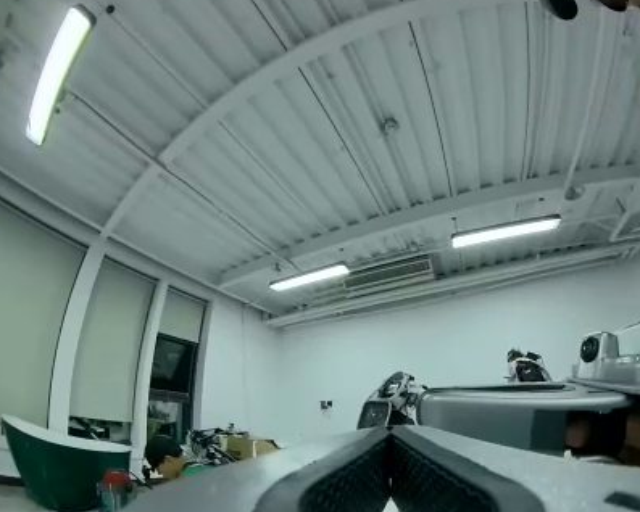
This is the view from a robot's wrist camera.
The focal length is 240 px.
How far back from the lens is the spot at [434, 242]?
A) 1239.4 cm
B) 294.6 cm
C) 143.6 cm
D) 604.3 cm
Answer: B
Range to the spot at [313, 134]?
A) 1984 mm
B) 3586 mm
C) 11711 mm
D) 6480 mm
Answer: A
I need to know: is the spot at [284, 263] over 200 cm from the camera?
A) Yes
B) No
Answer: A
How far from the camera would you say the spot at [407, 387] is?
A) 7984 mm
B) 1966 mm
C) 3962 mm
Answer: B
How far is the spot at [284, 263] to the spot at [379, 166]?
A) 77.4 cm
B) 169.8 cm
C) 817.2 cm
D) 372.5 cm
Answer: B
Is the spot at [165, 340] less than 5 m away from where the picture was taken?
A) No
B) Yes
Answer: B
